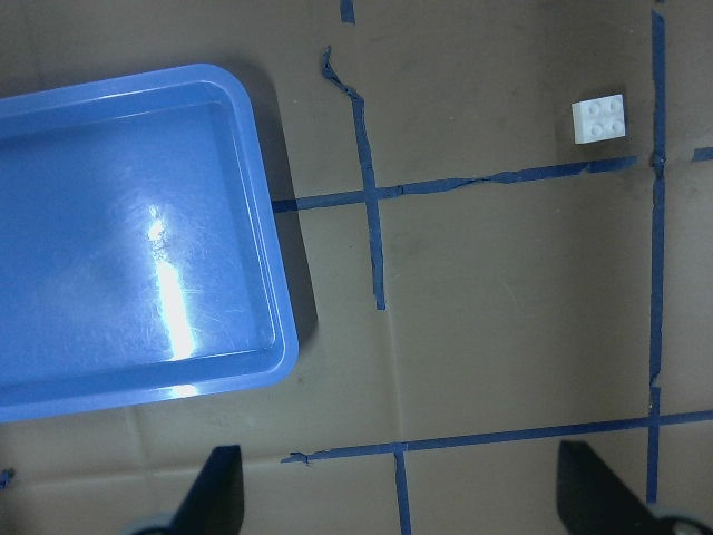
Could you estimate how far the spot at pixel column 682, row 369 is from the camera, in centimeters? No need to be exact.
Around 46 cm.
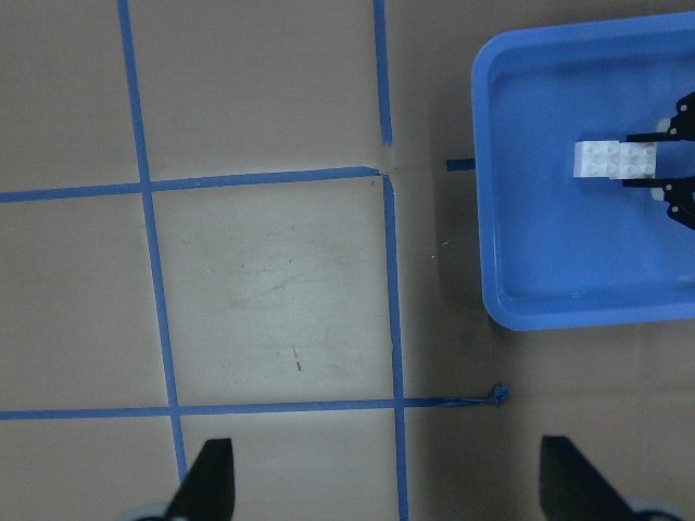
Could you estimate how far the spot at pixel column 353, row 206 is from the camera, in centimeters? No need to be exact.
Around 49 cm.
